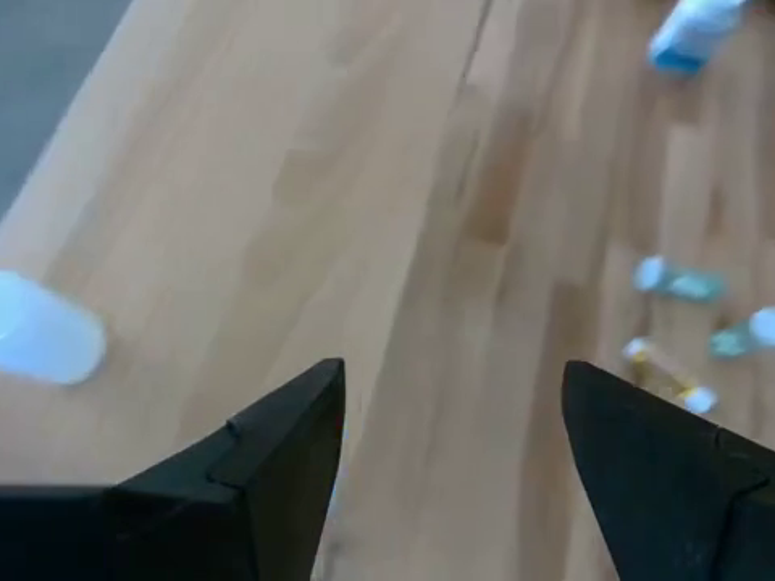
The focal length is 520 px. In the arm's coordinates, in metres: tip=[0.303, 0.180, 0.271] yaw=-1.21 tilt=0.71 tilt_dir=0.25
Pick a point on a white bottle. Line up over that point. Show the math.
White bottle: at (20, 328)
Spot straight below the gripper: (396, 458)
Offset right in the image ≈ -0.141 m
Offset up in the image ≈ 0.032 m
Image right, in the arm's axes = (cos(yaw), sin(yaw)) = (cos(-1.21), sin(-1.21)) = (0.353, -0.936)
Image up, in the arm's axes = (-sin(yaw), cos(yaw)) = (0.936, 0.353)
Move = offset right × image right + offset up × image up = -0.141 × (0.353, -0.936) + 0.032 × (0.936, 0.353) = (-0.020, 0.143) m
New position = tip + move = (0.303, 0.180) + (-0.020, 0.143) = (0.283, 0.323) m
Length of the move = √((-0.020)² + 0.143²) = 0.144 m
Lined up to begin with (within 0.02 m)? 0.144 ≥ 0.02, so no
